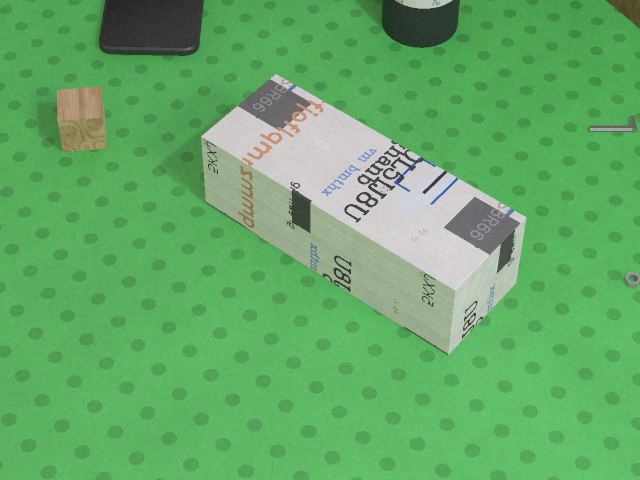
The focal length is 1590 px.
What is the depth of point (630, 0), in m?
1.243
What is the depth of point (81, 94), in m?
1.152
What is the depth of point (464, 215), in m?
1.029
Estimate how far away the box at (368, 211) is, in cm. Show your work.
True size ≈ 22.5 cm
Opposite edges: (221, 119), (503, 296)
Size in pixels = √((503 − 221)² + (296 − 119)²) = 333 px
Depth = focal length × true size ÷ size in pixels = 1590 × 22.5 ÷ 333 = 107.4 cm
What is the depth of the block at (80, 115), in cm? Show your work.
True size ≈ 4.5 cm
Opposite edges: (78, 88), (84, 149)
Size in pixels = √((84 − 78)² + (149 − 88)²) = 61 px
Depth = focal length × true size ÷ size in pixels = 1590 × 4.5 ÷ 61 = 117.3 cm
